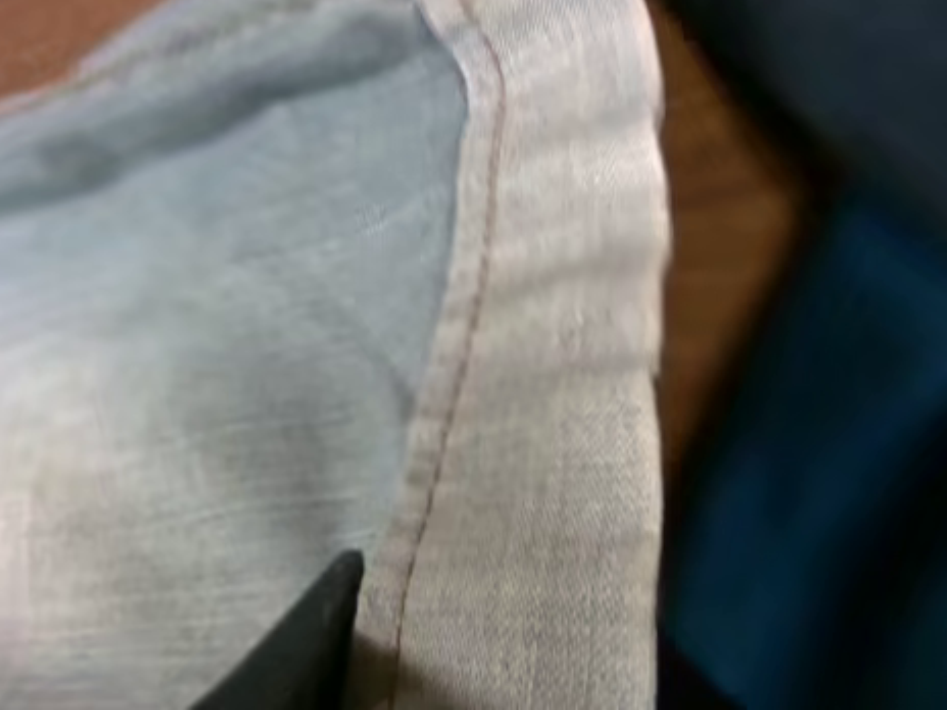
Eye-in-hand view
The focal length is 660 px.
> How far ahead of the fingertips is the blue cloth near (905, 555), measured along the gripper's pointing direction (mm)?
Roughly 7 millimeters ahead of the tips.
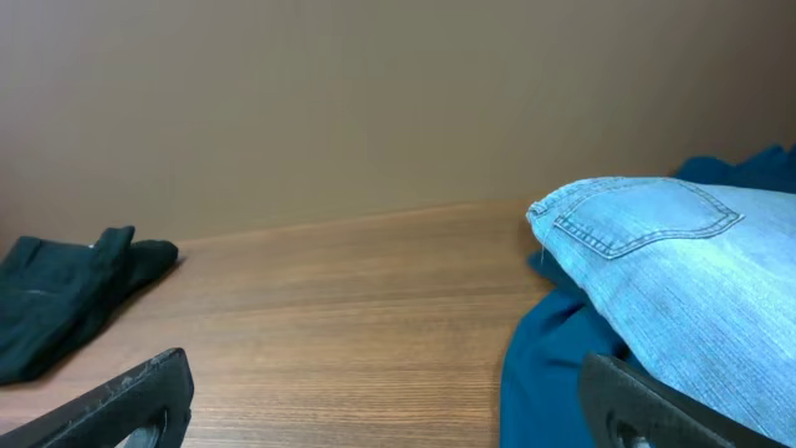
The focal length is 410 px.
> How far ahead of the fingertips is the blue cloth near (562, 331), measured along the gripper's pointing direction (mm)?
Roughly 183 millimeters ahead of the tips.
